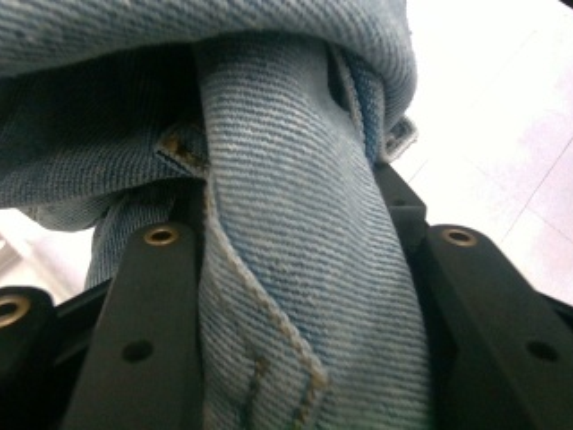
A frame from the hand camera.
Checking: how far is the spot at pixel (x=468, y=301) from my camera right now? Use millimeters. 65 mm
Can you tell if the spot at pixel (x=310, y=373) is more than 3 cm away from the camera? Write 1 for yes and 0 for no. 1
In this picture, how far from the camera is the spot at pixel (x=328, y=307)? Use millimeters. 64 mm
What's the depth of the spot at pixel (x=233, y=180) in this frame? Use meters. 0.065 m
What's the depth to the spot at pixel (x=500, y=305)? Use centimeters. 6.5 cm
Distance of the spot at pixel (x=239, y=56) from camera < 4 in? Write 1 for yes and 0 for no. 1
